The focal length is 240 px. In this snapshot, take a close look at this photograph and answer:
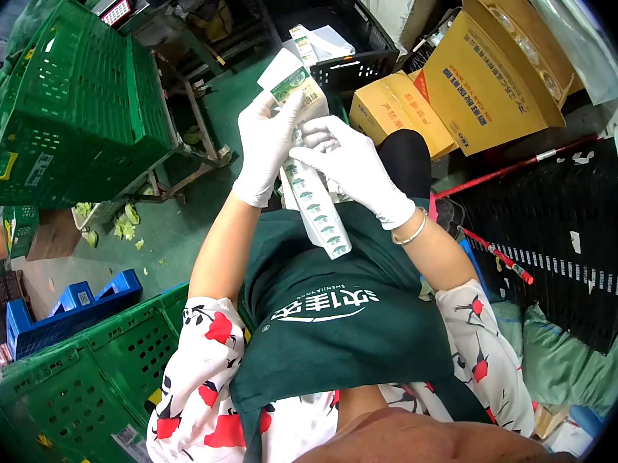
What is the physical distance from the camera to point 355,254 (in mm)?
463

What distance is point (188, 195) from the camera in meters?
1.20

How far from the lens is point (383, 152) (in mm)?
525

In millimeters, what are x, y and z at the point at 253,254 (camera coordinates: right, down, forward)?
(-133, 56, 565)

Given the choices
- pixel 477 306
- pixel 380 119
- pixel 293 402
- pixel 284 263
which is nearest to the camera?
pixel 293 402

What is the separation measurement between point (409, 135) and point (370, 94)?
331 millimetres

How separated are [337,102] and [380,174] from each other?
83.7 centimetres

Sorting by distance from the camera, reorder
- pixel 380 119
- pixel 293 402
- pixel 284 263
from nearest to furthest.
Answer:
1. pixel 293 402
2. pixel 284 263
3. pixel 380 119

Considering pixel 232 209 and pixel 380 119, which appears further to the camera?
pixel 380 119

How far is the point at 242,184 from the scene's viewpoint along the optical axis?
0.931ft

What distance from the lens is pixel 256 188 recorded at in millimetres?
277

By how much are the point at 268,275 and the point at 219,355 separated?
1.035ft

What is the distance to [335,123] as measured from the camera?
0.26m

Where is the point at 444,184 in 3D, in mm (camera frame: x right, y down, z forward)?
(684, -233, 1040)

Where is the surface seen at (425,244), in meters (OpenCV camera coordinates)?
(0.154, 0.018, 0.290)

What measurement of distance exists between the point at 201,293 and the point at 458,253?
389mm

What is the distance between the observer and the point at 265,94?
242 mm

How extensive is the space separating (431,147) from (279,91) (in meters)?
0.66

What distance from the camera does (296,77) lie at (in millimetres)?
244

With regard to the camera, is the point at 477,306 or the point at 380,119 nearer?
the point at 477,306

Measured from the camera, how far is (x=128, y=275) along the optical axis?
1223 mm

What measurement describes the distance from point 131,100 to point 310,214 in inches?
26.78
